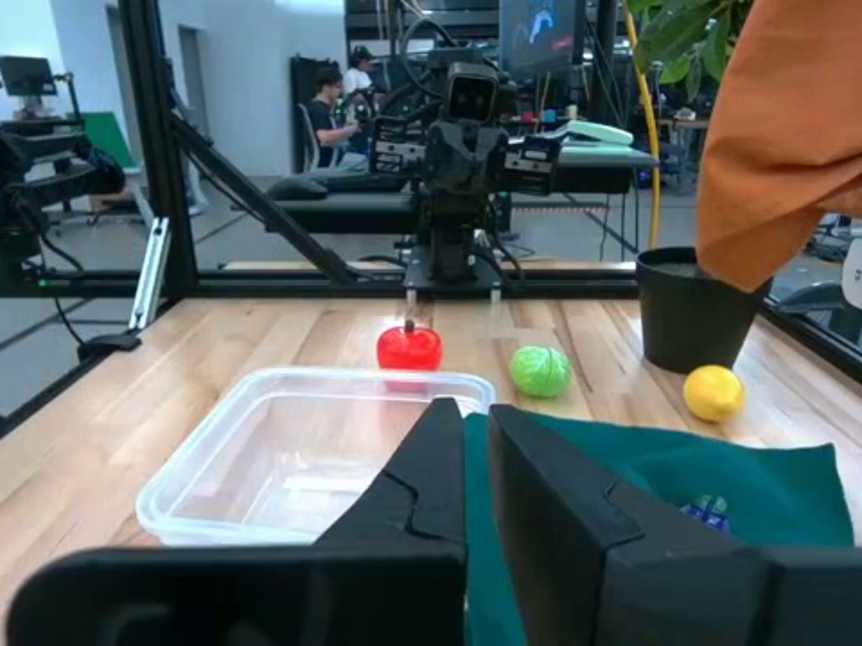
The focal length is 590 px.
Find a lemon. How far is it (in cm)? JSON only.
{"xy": [712, 388], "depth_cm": 45.3}
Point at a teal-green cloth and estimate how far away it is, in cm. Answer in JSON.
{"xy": [780, 485], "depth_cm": 37.8}
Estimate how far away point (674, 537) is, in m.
0.06
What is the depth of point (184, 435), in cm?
46.1
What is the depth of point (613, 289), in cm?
75.4
